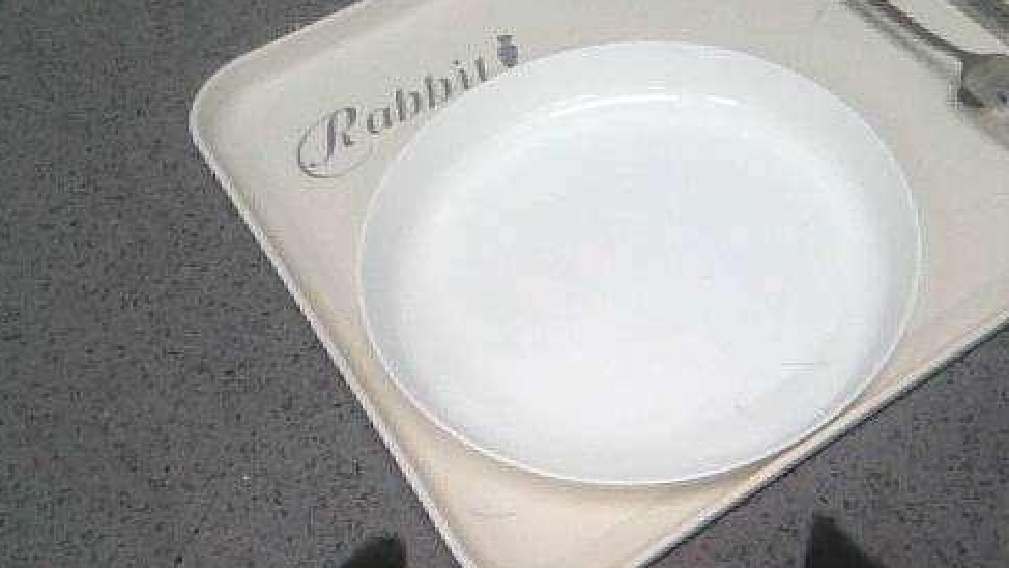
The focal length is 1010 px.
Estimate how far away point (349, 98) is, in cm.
40.8
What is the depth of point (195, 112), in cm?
39.1
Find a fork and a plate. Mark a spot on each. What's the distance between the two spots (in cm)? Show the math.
Fork: pixel (999, 83), depth ≈ 36.8 cm
Plate: pixel (641, 258), depth ≈ 35.3 cm
Offset across the image ≈ 14.4 cm
Depth offset = 36.8 − 35.3 = 1.5 cm
Straight-line distance = √(offset across the image² + depth offset²) = √(14.4² + 1.5²) = 14.5 cm
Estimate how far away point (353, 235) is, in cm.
36.9
